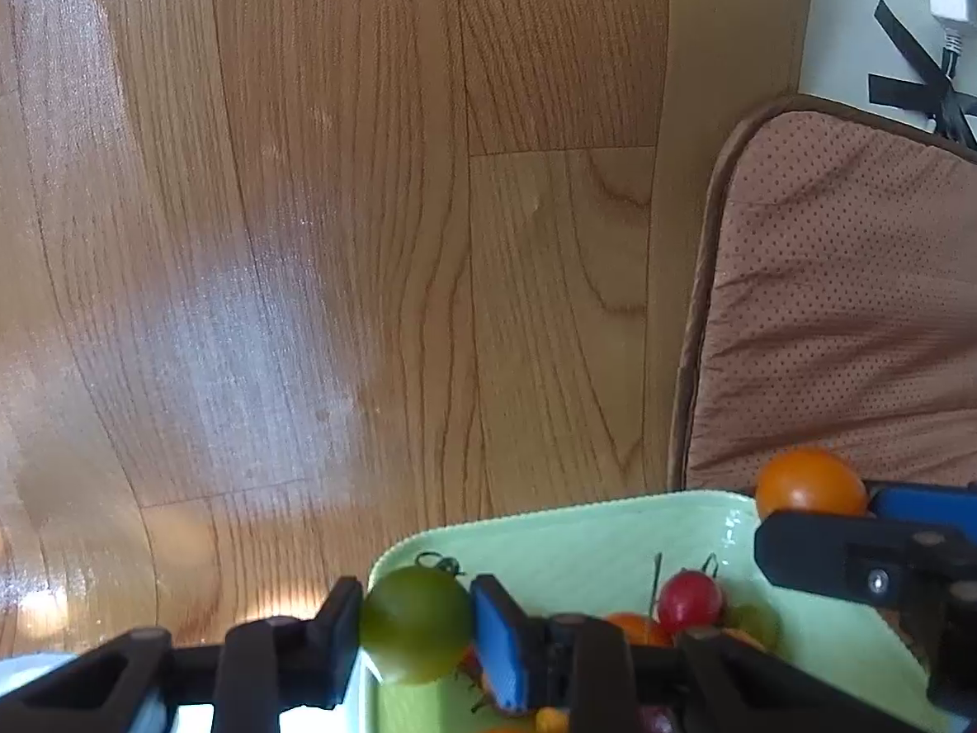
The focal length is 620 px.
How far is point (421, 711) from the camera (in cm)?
19.8
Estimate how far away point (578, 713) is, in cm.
7.4
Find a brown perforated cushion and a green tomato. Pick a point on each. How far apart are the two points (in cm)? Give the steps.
Brown perforated cushion: pixel (866, 252), depth ≈ 26.1 cm
Green tomato: pixel (417, 621), depth ≈ 13.8 cm
Offset across the image ≈ 28.5 cm
Depth offset = 26.1 - 13.8 = 12.3 cm
Straight-line distance = √(offset across the image² + depth offset²) = √(28.5² + 12.3²) = 31.0 cm
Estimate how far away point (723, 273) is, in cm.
26.3
